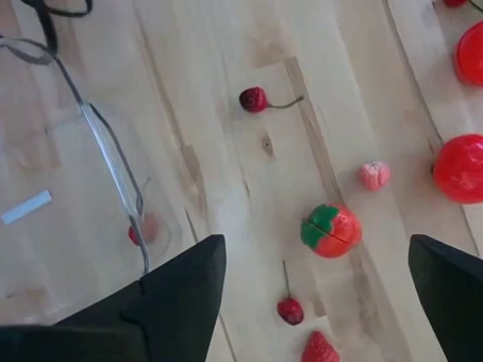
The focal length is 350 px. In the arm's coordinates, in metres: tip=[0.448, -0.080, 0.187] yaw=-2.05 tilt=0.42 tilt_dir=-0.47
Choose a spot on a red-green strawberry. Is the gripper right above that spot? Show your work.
Red-green strawberry: at (332, 228)
Going straight down, the gripper lands at: (307, 226)
Offset right in the picture ≈ 0.017 m
Offset up in the picture ≈ -0.001 m
Picture right, in the arm's axes = (cos(yaw), sin(yaw)) = (cos(-2.05), sin(-2.05)) = (-0.461, -0.887)
Picture up, in the arm's axes = (-sin(yaw), cos(yaw)) = (0.887, -0.461)
Move = offset right × picture right + offset up × picture up = 0.017 × (-0.461, -0.887) + (-0.001) × (0.887, -0.461) = (-0.009, -0.015) m
Goal = tip + move = (0.448, -0.080) + (-0.009, -0.015) = (0.439, -0.095) m
Distance to move = √((-0.009)² + (-0.015)²) = 0.017 m
Lined up (within 0.02 m)? 0.017 < 0.02, so yes
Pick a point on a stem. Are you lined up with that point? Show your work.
Stem: at (278, 107)
Going straight down, the gripper lands at: (307, 226)
Offset right in the picture ≈ -0.025 m
Offset up in the picture ≈ 0.103 m
Picture right, in the arm's axes = (cos(yaw), sin(yaw)) = (cos(-2.05), sin(-2.05)) = (-0.461, -0.887)
Picture up, in the arm's axes = (-sin(yaw), cos(yaw)) = (0.887, -0.461)
Move = offset right × picture right + offset up × picture up = -0.025 × (-0.461, -0.887) + 0.103 × (0.887, -0.461) = (0.103, -0.025) m
Goal = tip + move = (0.448, -0.080) + (0.103, -0.025) = (0.551, -0.105) m
Distance to move = √(0.103² + (-0.025)²) = 0.106 m
Lined up (within 0.02 m)? 0.106 ≥ 0.02, so no
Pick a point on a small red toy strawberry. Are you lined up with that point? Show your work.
Small red toy strawberry: at (320, 358)
Going straight down, the gripper lands at: (307, 226)
Offset right in the picture ≈ 0.011 m
Offset up in the picture ≈ -0.105 m
Picture right, in the arm's axes = (cos(yaw), sin(yaw)) = (cos(-2.05), sin(-2.05)) = (-0.461, -0.887)
Picture up, in the arm's axes = (-sin(yaw), cos(yaw)) = (0.887, -0.461)
Move = offset right × picture right + offset up × picture up = 0.011 × (-0.461, -0.887) + (-0.105) × (0.887, -0.461) = (-0.098, 0.039) m
Goal = tip + move = (0.448, -0.080) + (-0.098, 0.039) = (0.350, -0.041) m
Distance to move = √((-0.098)² + 0.039²) = 0.105 m
Lined up (within 0.02 m)? 0.105 ≥ 0.02, so no
